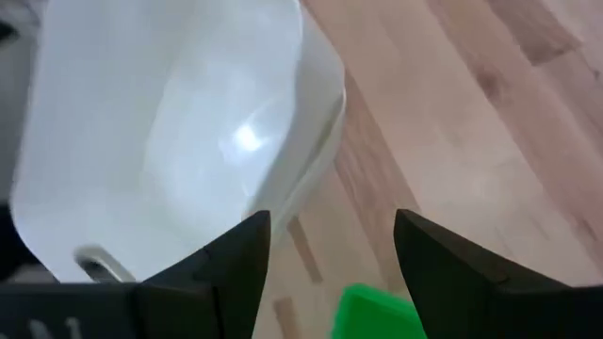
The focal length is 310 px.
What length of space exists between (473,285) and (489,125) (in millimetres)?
218

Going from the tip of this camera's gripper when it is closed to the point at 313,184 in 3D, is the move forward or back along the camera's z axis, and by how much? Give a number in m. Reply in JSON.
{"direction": "forward", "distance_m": 0.147}

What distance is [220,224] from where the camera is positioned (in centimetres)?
24.8

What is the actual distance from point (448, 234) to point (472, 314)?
0.89 inches

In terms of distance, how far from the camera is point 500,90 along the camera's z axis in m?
0.243

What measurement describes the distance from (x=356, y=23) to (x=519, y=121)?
165 millimetres

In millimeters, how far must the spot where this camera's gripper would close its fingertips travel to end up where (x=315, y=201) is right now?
144

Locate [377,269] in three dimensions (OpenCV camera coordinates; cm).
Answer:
(5.8, 7.7, 23.2)

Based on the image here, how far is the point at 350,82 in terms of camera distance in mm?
271

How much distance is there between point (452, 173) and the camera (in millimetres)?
237

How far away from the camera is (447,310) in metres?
0.072

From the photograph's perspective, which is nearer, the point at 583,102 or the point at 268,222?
the point at 268,222

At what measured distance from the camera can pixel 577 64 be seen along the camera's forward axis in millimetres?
235

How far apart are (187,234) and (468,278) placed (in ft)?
0.761

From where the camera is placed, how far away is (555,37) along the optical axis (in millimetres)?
244

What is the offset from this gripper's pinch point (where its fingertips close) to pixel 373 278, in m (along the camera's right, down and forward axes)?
(0.044, 0.065, 0.122)

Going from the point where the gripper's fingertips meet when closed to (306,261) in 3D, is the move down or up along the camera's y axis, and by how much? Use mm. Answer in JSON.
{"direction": "down", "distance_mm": 55}

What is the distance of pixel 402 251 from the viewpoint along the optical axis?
0.314 ft

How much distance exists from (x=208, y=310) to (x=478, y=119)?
256 mm

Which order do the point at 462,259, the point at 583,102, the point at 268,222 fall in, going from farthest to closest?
1. the point at 583,102
2. the point at 268,222
3. the point at 462,259

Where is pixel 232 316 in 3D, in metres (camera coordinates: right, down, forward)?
(-0.015, 0.032, 0.064)

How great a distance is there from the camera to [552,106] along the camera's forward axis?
0.232 m

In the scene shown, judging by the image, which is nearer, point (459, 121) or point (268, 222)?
point (268, 222)

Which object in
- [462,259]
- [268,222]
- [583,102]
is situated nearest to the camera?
[462,259]

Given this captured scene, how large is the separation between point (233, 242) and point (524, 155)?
24.4cm

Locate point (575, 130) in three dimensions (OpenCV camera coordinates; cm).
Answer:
(20.7, -3.0, 22.5)

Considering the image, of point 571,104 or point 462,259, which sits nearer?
point 462,259
